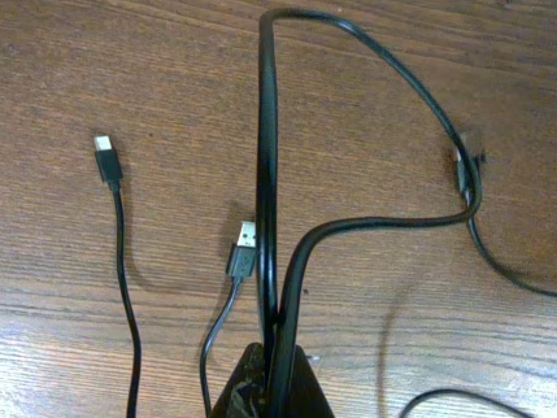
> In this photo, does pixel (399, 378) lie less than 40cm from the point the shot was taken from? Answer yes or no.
yes
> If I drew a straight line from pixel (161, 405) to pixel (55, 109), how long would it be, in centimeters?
16.8cm
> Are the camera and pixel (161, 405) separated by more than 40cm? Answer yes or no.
no
